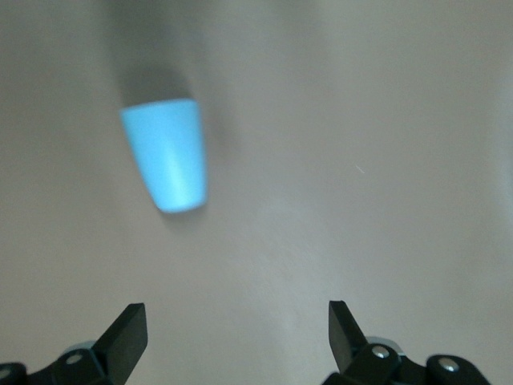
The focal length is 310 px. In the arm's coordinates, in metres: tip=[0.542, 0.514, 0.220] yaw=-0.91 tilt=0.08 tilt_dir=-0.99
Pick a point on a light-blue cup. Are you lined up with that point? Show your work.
Light-blue cup: at (163, 130)
Where the gripper would land: (233, 222)
Offset right in the image ≈ -0.062 m
Offset up in the image ≈ 0.103 m
Image right, in the arm's axes = (cos(yaw), sin(yaw)) = (cos(-0.91), sin(-0.91)) = (0.614, -0.790)
Image up, in the arm's axes = (-sin(yaw), cos(yaw)) = (0.790, 0.614)
Move = offset right * image right + offset up * image up = -0.062 * (0.614, -0.790) + 0.103 * (0.790, 0.614) = (0.043, 0.112) m
Target = tip + move = (0.542, 0.514) + (0.043, 0.112) = (0.585, 0.626) m
Distance to move = sqrt(0.043^2 + 0.112^2) = 0.120 m
Lined up (within 0.02 m)? 0.120 >= 0.02, so no
